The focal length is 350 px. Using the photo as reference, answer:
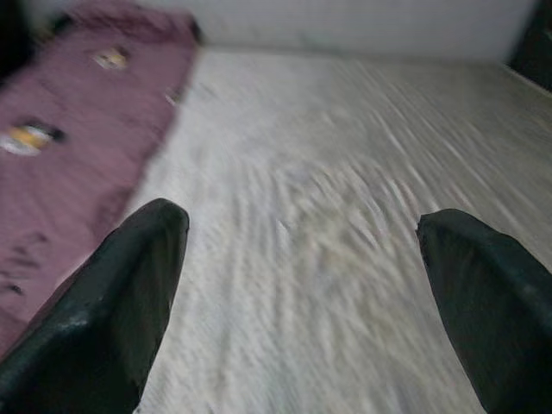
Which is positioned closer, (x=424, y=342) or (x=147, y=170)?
(x=424, y=342)

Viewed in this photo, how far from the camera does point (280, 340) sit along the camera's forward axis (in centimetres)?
47.2

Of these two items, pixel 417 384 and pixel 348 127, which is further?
pixel 348 127

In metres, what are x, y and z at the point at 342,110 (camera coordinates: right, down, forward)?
(0.189, -0.266, 1.016)

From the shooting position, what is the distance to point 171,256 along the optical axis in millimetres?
89

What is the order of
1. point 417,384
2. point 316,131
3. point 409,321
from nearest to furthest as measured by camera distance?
point 417,384 < point 409,321 < point 316,131

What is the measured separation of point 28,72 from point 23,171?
18.76 inches

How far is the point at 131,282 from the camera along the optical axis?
2.60 inches

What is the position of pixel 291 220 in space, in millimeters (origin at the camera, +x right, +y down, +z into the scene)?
(27, 32, 649)

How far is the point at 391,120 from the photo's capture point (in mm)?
1002

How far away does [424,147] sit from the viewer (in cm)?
89.8

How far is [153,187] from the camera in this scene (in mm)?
686

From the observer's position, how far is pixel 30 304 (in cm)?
44.6

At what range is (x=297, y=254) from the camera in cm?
58.9

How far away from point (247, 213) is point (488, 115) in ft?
2.922

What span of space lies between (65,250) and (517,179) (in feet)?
3.075

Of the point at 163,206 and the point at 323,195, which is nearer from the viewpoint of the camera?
the point at 163,206

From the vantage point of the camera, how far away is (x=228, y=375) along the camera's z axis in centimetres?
43.1

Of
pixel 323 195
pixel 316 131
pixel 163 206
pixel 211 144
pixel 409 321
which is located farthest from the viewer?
pixel 316 131

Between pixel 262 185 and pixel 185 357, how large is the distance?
370mm

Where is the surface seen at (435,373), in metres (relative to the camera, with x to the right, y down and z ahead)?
(0.204, 0.220, 0.455)

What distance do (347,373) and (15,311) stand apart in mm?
421

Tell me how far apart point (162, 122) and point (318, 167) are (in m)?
0.387
